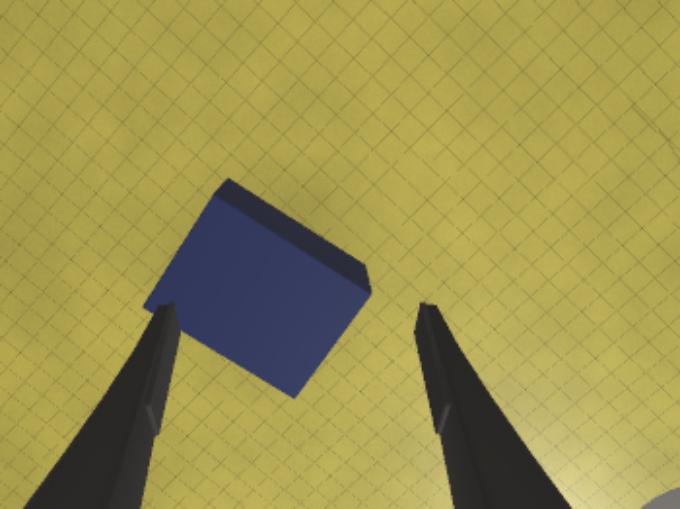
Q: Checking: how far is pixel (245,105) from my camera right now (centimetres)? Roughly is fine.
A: 17 centimetres
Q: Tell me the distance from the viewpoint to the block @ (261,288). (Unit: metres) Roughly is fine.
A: 0.16 metres
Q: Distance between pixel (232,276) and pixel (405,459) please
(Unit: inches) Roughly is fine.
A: 4 inches
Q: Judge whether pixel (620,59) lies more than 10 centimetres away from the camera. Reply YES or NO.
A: YES
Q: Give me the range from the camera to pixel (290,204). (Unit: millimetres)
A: 181 millimetres
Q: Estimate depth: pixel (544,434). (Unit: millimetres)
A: 216 millimetres
